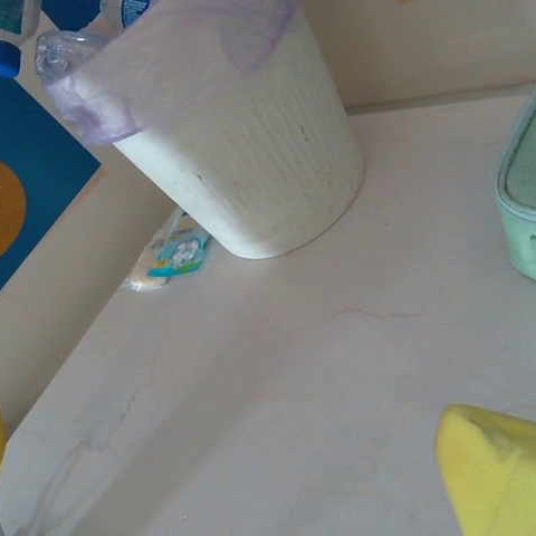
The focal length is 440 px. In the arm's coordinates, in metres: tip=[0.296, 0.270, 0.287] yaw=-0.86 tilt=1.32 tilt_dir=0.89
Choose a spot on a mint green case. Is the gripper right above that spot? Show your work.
Mint green case: pixel (534, 192)
Going straight down, the gripper lands: below the image
Offset right in the image ≈ 0.129 m
Offset up in the image ≈ 0.199 m
Image right, in the arm's axes = (cos(yaw), sin(yaw)) = (cos(-0.86), sin(-0.86)) = (0.652, -0.758)
Image up, in the arm's axes = (-sin(yaw), cos(yaw)) = (0.758, 0.652)
Move = offset right * image right + offset up * image up = 0.129 * (0.652, -0.758) + 0.199 * (0.758, 0.652) = (0.235, 0.032) m
New position = tip + move = (0.296, 0.270) + (0.235, 0.032) = (0.531, 0.302) m
Distance to move = sqrt(0.235^2 + 0.032^2) = 0.237 m
Lined up (within 0.02 m)? 0.237 >= 0.02, so no
